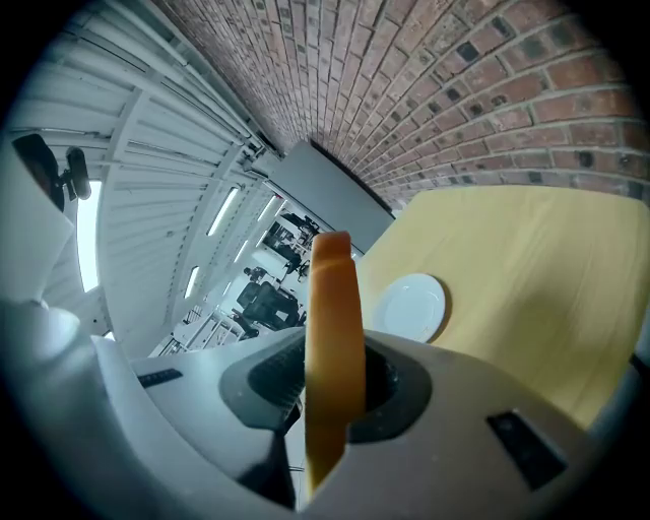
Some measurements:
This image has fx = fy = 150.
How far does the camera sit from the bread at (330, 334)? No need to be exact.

About 7 centimeters.

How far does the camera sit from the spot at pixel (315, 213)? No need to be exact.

About 147 centimeters.

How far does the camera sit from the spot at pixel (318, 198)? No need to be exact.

About 143 centimeters.

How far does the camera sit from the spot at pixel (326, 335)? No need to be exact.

About 7 centimeters.

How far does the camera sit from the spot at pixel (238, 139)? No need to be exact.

About 178 centimeters.

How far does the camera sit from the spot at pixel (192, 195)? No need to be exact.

About 222 centimeters.

